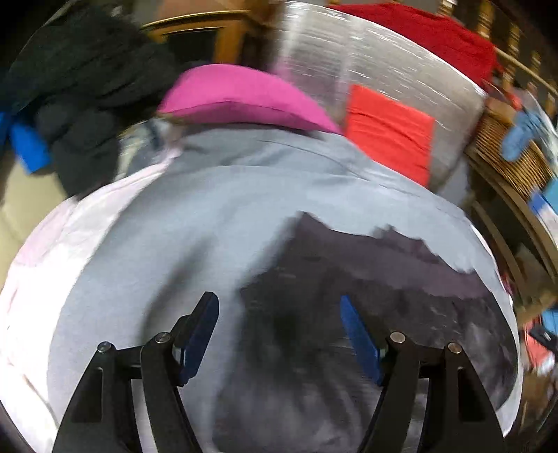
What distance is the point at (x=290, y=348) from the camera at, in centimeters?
I'd estimate 18.4 cm.
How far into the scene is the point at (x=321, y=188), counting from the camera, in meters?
Roughly 0.439 m from the viewpoint.
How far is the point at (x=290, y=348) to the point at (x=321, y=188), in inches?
About 13.3 in.
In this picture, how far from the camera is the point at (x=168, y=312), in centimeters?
Roughly 20.7 cm from the viewpoint.
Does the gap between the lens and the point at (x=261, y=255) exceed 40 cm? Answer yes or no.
no
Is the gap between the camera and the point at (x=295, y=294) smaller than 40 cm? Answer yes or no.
yes
